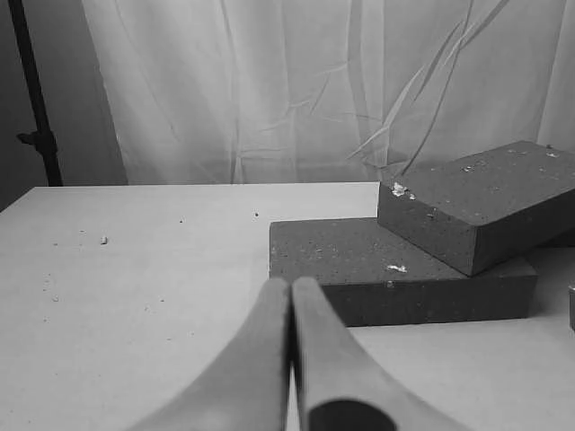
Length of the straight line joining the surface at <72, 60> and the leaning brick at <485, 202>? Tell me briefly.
roughly 24.1 in

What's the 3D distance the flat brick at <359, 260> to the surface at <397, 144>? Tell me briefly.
They're about 13.2 in apart.

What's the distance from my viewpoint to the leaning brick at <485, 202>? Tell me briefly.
Depth: 16.1 in.

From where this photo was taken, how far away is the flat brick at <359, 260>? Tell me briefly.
16.4 in.

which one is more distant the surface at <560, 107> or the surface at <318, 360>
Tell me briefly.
The farther one is the surface at <560, 107>.

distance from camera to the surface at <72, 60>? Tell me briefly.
26.7 in from the camera.

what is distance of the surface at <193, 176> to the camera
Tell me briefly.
I'd say 29.1 in.

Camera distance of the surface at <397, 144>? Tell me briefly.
27.6 in or so.

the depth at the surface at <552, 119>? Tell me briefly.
Around 26.7 in.

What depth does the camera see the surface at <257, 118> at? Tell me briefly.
Close to 27.2 in.

